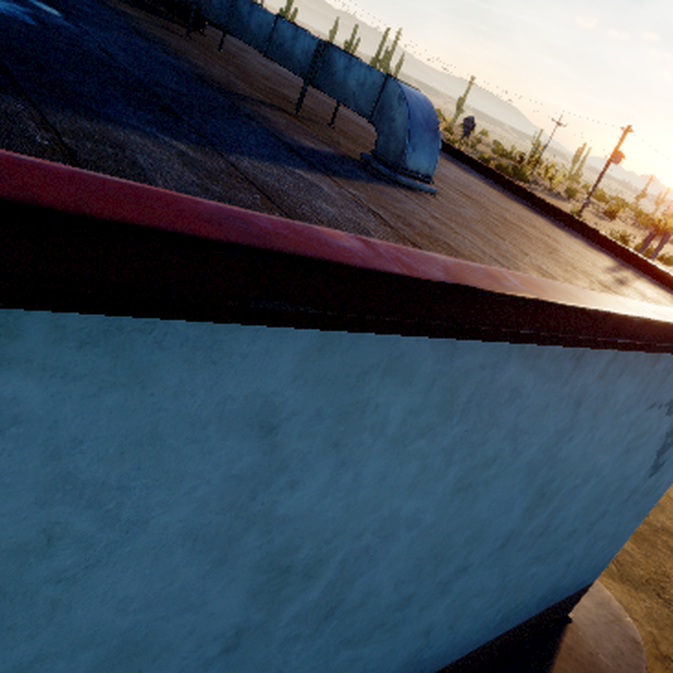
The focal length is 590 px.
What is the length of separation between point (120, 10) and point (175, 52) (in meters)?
1.67

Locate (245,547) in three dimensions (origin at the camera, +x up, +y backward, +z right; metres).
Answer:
(-0.96, -2.71, -0.40)

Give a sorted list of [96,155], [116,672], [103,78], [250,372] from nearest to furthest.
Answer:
[250,372] < [96,155] < [116,672] < [103,78]

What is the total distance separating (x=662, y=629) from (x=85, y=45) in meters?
10.7

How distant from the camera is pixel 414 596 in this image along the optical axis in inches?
166

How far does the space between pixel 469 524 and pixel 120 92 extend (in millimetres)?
3433

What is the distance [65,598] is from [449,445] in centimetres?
190

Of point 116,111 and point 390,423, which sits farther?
point 116,111

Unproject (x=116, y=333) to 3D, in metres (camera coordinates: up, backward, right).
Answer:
(0.00, -1.80, -0.60)

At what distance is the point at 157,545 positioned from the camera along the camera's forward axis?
238 centimetres

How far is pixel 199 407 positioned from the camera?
6.91 feet

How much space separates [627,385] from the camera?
4213 mm

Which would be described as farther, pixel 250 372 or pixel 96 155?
pixel 96 155

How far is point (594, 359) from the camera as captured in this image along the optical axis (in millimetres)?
3625

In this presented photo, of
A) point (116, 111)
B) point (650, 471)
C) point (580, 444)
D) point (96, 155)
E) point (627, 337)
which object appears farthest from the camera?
point (650, 471)

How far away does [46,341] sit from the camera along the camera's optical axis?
171cm

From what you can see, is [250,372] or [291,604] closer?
[250,372]

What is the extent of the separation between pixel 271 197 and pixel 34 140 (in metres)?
0.98

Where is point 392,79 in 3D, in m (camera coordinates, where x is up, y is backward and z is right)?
(2.15, -5.18, 0.52)

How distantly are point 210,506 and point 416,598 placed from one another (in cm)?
250

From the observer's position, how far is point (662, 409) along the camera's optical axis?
5061 millimetres

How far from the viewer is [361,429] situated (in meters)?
2.67

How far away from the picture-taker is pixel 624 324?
337 centimetres
